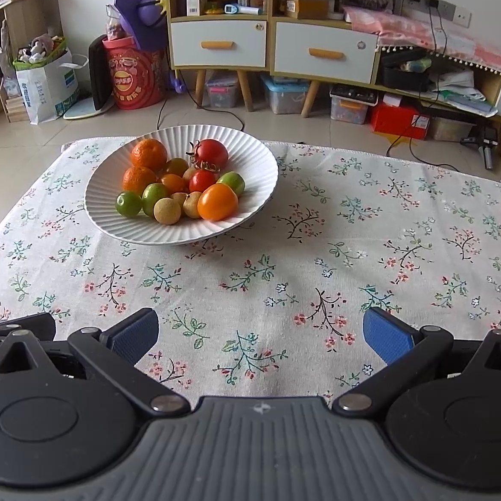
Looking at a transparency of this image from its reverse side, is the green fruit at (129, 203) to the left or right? Right.
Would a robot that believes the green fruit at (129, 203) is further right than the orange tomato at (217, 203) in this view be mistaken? Yes.
